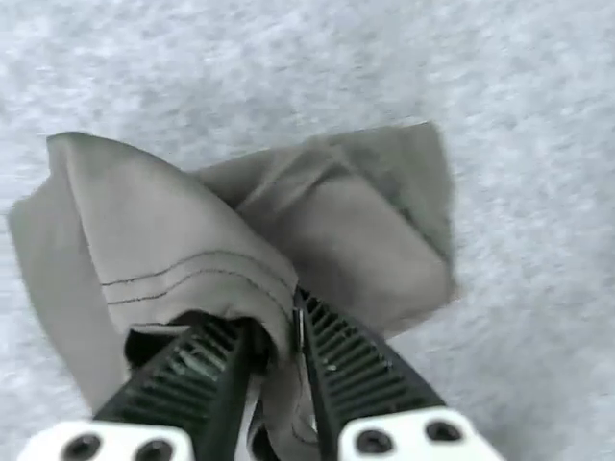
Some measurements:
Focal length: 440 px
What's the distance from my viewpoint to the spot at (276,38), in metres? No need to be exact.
0.23 metres.
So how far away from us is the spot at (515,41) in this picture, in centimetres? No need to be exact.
26 centimetres.
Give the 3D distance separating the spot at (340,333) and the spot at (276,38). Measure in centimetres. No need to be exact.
18 centimetres.
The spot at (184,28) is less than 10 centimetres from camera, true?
No.
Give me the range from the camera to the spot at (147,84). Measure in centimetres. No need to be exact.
22 centimetres.
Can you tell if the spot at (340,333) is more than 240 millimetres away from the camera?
No.
